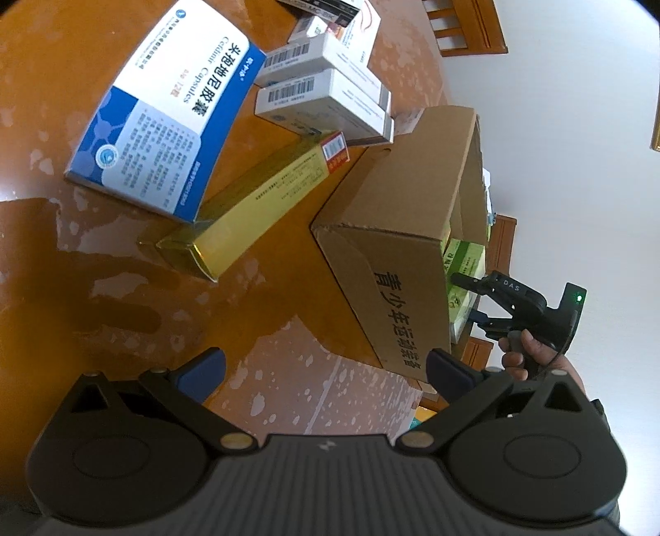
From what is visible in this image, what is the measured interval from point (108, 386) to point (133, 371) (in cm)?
8.2

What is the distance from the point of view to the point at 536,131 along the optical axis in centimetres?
100.4

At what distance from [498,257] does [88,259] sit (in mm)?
1613

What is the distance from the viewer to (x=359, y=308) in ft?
0.99

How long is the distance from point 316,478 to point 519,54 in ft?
4.33

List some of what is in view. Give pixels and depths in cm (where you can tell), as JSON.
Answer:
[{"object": "worktop", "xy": [62, 103]}, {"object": "blue-and-white Cefdinir capsule box", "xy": [165, 111], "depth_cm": 11.2}, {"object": "long yellow box", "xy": [256, 202], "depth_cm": 14.6}]

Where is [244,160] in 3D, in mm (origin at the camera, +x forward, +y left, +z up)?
(179, 51, 74)

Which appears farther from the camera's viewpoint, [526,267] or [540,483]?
[526,267]

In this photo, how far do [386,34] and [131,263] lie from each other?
1.277 feet

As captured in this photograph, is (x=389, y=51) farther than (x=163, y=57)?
Yes

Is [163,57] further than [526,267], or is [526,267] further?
[526,267]

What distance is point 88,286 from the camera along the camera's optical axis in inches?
4.47

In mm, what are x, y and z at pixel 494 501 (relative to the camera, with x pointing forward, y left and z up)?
(37, -29, -39)

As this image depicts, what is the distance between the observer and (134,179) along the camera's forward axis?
0.359ft

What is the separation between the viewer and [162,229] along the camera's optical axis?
143 millimetres

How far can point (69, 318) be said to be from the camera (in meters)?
0.11

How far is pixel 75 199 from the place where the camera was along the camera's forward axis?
0.330 feet

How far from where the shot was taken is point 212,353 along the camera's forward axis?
12.0 centimetres
